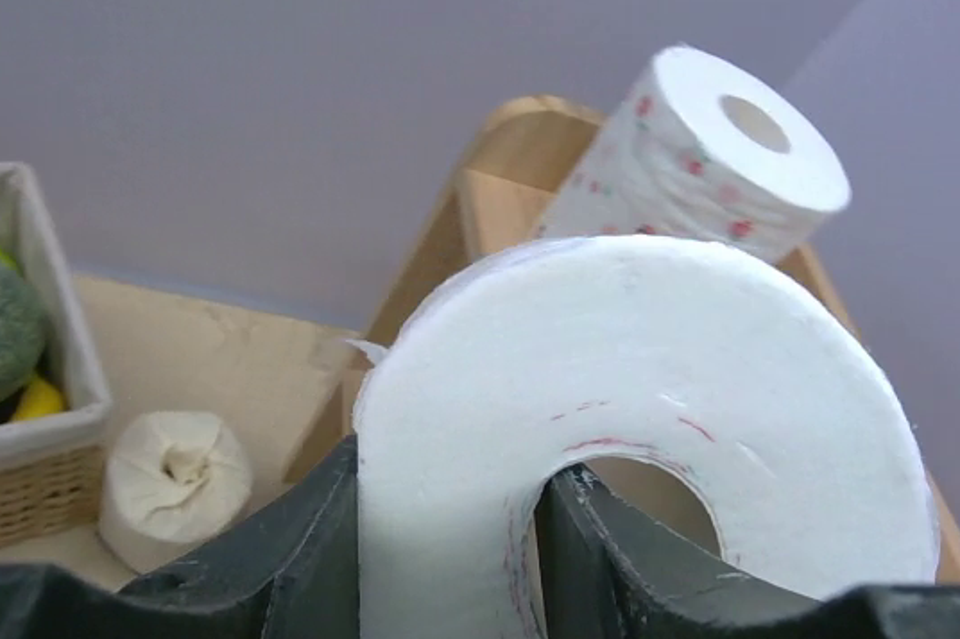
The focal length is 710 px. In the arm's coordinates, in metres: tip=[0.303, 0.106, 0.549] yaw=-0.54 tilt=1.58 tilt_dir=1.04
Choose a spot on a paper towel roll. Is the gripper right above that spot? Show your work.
Paper towel roll: pixel (706, 154)
Going straight down, the gripper lands at: (453, 437)
Error right in the picture: about 0.106 m
Error up in the picture: about 0.160 m
Picture right, in the arm's axes = (cos(yaw), sin(yaw)) = (cos(-0.54), sin(-0.54)) = (0.858, -0.514)
Picture up, in the arm's axes = (-sin(yaw), cos(yaw)) = (0.514, 0.858)
Move = error right * picture right + error up * picture up = 0.106 * (0.858, -0.514) + 0.160 * (0.514, 0.858) = (0.173, 0.083) m
Target = tip + move = (0.303, 0.106) + (0.173, 0.083) = (0.476, 0.189) m
Length of the move = sqrt(0.173^2 + 0.083^2) = 0.192 m
Lined up (within 0.02 m)? 0.192 >= 0.02, so no
